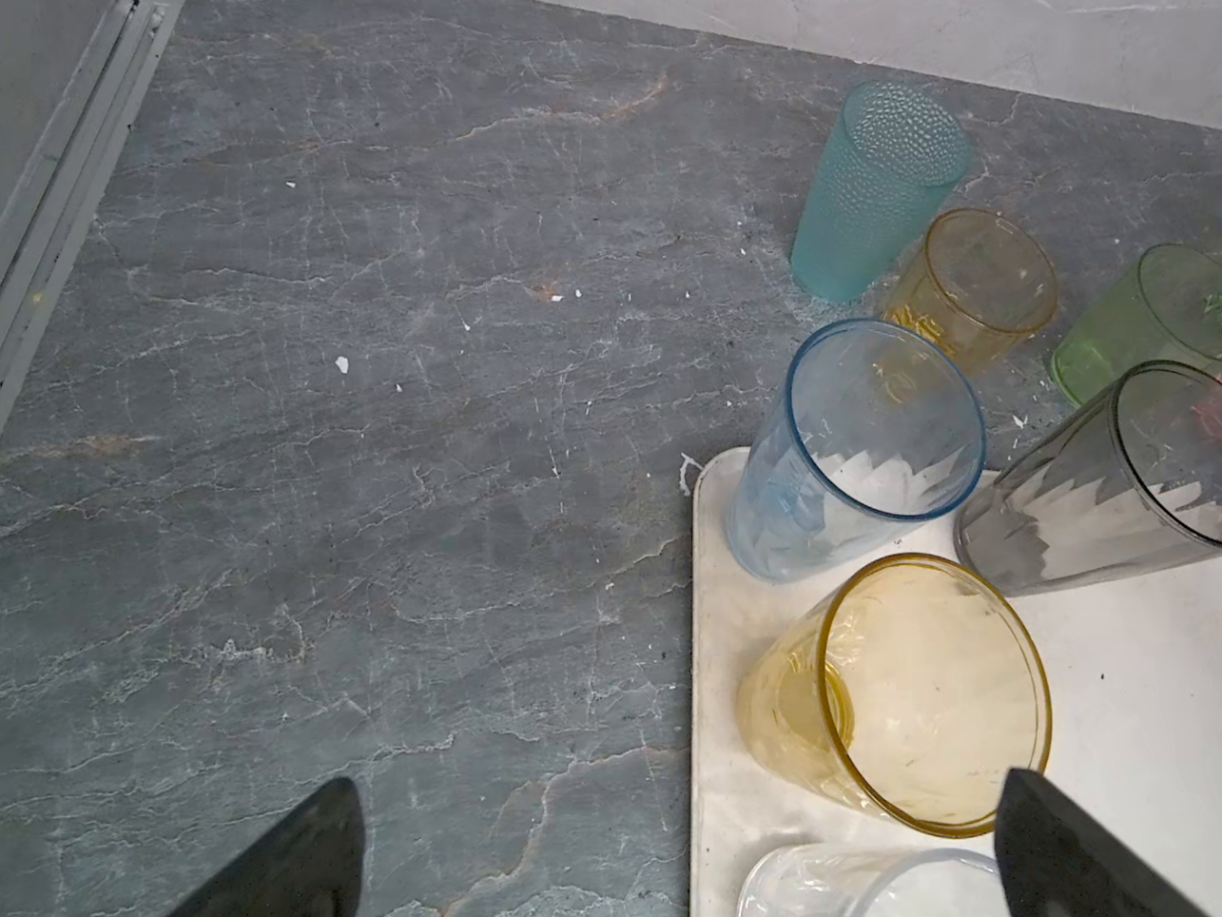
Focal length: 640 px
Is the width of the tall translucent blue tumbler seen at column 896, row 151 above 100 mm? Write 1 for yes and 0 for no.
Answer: 0
